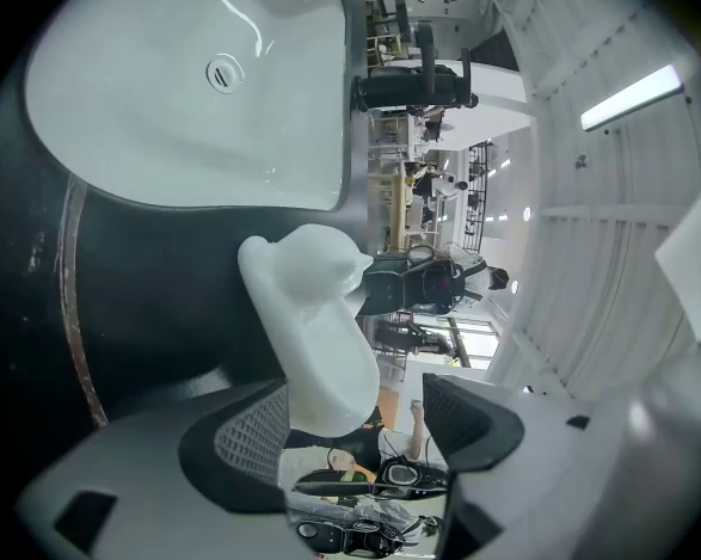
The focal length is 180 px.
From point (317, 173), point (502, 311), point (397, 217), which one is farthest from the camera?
point (502, 311)

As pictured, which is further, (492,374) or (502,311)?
(502,311)

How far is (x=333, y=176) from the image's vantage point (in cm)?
21.3

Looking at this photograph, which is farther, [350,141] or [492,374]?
[492,374]

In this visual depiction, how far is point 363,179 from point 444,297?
1.00 m

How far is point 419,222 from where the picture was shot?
116.34 inches

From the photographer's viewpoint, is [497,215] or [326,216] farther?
[497,215]

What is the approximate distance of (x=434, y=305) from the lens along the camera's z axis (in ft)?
3.62

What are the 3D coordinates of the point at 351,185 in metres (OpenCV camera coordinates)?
(0.001, -0.146, 0.260)

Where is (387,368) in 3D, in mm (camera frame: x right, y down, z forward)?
(790, 1902, 3574)

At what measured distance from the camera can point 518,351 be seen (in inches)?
83.64

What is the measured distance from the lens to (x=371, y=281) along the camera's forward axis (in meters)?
1.16

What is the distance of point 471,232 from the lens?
6624 millimetres

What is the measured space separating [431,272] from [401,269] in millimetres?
193

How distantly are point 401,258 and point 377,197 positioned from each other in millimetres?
1751

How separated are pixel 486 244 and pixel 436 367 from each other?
575.7 cm

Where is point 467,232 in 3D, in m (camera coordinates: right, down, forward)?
(4.890, -2.044, 6.640)

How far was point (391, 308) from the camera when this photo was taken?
1193mm

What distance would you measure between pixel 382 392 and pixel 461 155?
851.5 cm

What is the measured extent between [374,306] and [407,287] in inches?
10.18

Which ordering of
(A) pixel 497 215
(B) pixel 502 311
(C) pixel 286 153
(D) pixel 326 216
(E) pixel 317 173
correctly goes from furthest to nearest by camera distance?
(A) pixel 497 215
(B) pixel 502 311
(D) pixel 326 216
(E) pixel 317 173
(C) pixel 286 153

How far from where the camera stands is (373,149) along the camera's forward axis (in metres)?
2.10

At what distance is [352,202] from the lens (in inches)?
10.86
